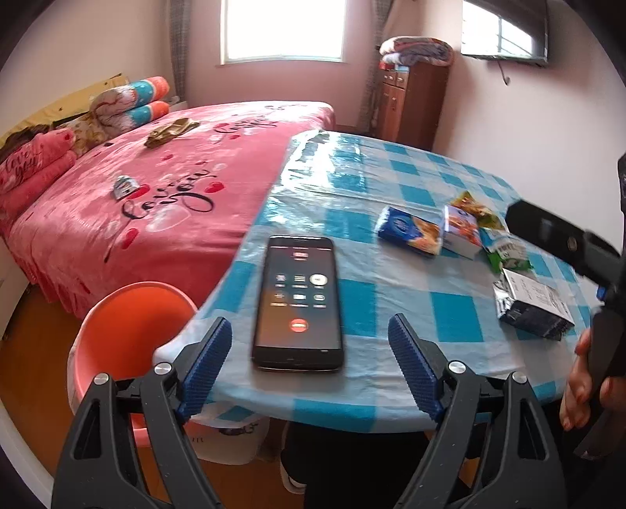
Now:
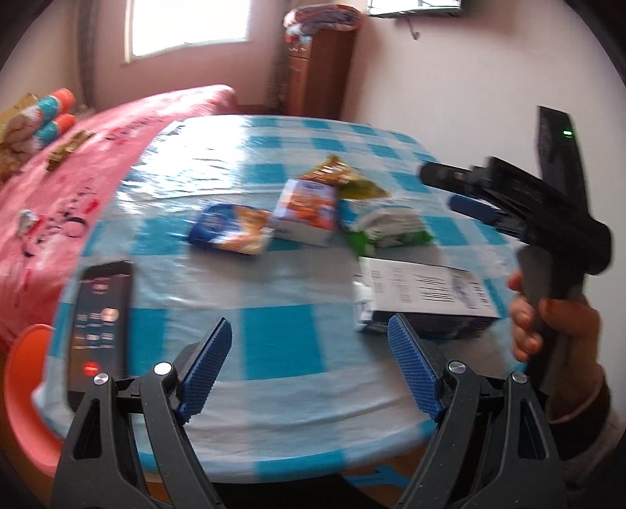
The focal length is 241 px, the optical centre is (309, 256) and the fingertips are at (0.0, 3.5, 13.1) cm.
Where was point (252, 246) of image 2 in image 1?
[434, 248]
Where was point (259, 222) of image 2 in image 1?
[432, 232]
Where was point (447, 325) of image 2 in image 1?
[547, 322]
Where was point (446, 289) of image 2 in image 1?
[547, 298]
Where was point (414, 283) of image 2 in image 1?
[532, 290]
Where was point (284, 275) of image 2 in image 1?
[451, 273]
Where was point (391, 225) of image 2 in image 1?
[512, 251]
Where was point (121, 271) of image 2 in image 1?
[321, 245]
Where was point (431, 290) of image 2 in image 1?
[541, 297]
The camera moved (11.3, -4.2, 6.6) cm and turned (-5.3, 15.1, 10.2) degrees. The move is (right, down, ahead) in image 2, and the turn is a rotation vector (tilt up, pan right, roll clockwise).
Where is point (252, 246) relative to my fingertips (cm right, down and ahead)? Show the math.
In image 1: (434, 248)
Lens distortion: too large to triangulate
Depth ≈ 20.0 cm
Right of the camera ≈ -4.9 cm
Down from the camera ≈ -0.9 cm
From the fingertips = (right, down, depth) - fingertips = (-4.9, -0.9, 20.0) - (0.0, 3.5, 13.1) = (-4.9, -4.4, 6.9) cm
If I closed now, would that point be between the fingertips? no
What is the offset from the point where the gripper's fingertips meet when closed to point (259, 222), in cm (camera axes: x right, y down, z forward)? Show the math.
In image 1: (432, 232)
Lens distortion: too large to triangulate
Depth ≈ 22.0 cm
Right of the camera = (x - centre x) × depth / focal length = (259 - 309) × 22.0 / 241 = -4.6 cm
Down from the camera = (y - centre y) × depth / focal length = (222 - 256) × 22.0 / 241 = -3.1 cm
From the fingertips = (right, down, depth) - fingertips = (-4.6, -3.1, 22.0) - (0.0, 3.5, 13.1) = (-4.6, -6.6, 8.9) cm
If I closed now, would that point be between the fingertips? no
